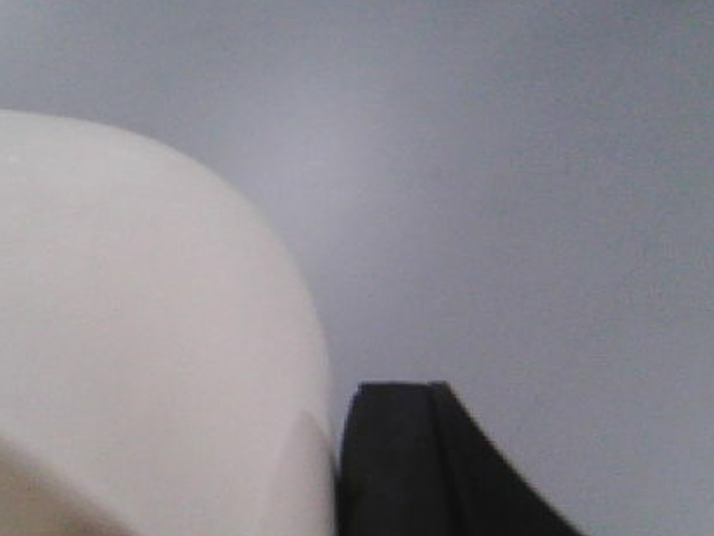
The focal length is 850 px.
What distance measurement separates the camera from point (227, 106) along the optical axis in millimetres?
1458

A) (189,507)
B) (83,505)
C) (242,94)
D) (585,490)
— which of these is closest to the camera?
(189,507)

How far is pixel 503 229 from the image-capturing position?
51.38 inches

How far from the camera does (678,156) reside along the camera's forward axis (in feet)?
4.466

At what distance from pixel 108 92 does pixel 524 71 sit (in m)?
0.725

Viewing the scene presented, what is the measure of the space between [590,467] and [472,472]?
42.65 inches

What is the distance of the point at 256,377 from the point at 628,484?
42.15 inches

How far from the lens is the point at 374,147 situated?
1.397m

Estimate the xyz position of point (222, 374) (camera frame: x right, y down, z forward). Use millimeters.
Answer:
(-19, 15, 125)

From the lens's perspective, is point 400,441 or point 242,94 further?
point 242,94

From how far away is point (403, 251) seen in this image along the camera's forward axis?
50.80 inches

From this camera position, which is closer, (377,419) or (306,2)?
(377,419)

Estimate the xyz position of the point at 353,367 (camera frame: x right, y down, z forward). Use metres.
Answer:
(-0.005, 0.137, 1.196)

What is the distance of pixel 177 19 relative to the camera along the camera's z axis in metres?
1.577

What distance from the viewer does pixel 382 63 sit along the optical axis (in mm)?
1495

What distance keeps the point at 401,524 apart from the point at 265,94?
1423mm

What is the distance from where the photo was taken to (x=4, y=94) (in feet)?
4.897

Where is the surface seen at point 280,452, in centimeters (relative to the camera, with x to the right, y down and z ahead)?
(-0.9, 2.3, 10.9)

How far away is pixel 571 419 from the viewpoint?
1.151 m

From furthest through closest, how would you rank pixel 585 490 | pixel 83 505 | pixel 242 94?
pixel 242 94
pixel 585 490
pixel 83 505

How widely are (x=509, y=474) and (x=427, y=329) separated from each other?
1.132 m

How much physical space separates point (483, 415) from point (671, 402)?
24.7cm

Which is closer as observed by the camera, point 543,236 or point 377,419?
point 377,419
